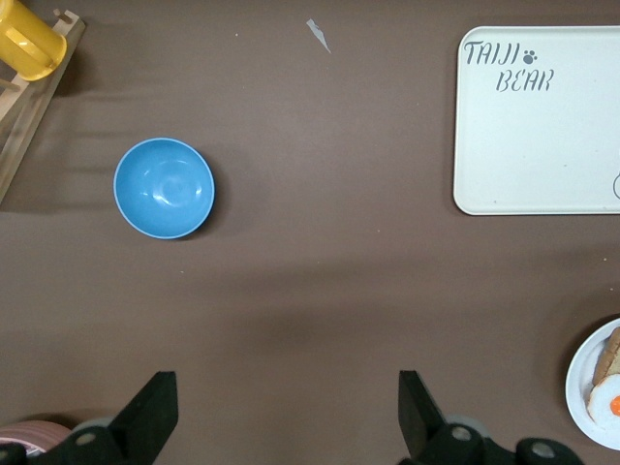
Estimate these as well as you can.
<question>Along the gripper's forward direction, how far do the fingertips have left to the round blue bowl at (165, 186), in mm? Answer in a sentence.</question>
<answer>In the pointing direction, the distance still to close between the jaws and the round blue bowl is 381 mm.</answer>
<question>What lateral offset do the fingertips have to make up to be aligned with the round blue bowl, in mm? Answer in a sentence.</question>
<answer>The lateral offset of the round blue bowl from the gripper fingertips is 202 mm to the left.</answer>
